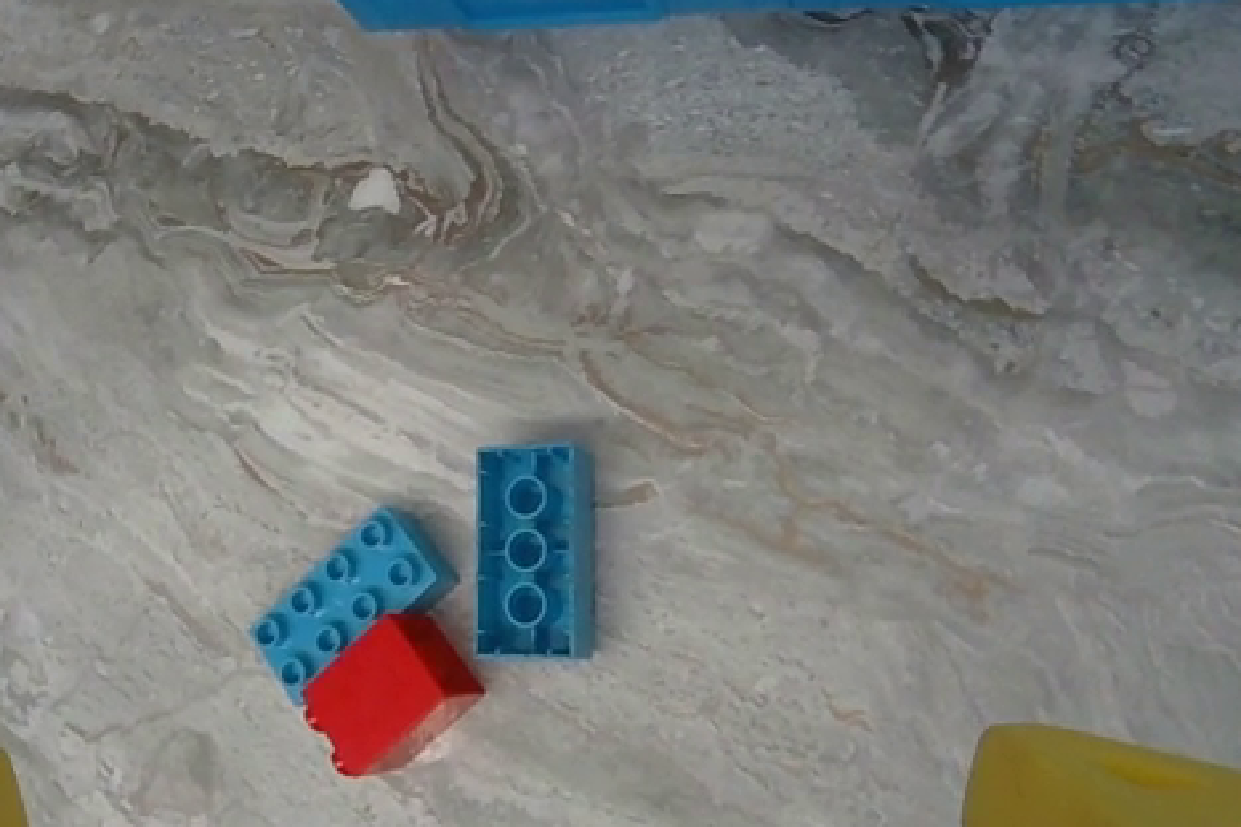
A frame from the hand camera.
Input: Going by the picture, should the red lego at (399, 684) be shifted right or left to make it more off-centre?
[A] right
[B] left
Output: [B] left
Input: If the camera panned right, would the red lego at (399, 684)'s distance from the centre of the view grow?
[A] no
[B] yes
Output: [B] yes
